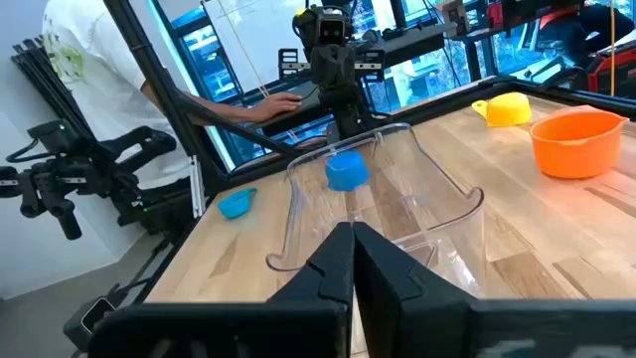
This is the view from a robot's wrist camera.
How far does the hand need to go straight ahead to be even with the orange cup? Measure in inches. Round it.
10 inches
Compared with the jaws, is the orange cup on the left or the right?
right
